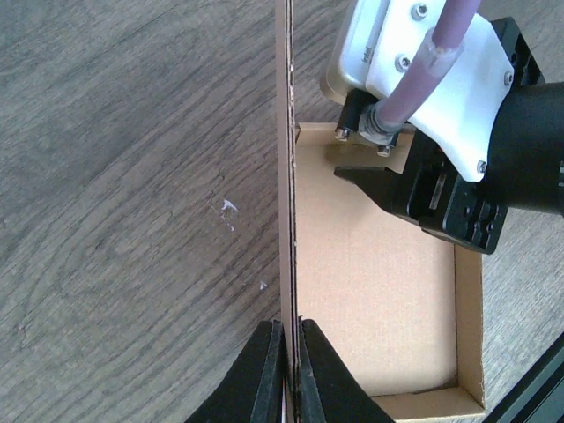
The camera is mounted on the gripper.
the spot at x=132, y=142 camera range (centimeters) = 24.6
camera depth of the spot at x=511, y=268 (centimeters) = 28.2
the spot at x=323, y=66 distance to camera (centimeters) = 26.8
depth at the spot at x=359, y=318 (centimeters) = 25.5
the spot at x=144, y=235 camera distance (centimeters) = 24.4
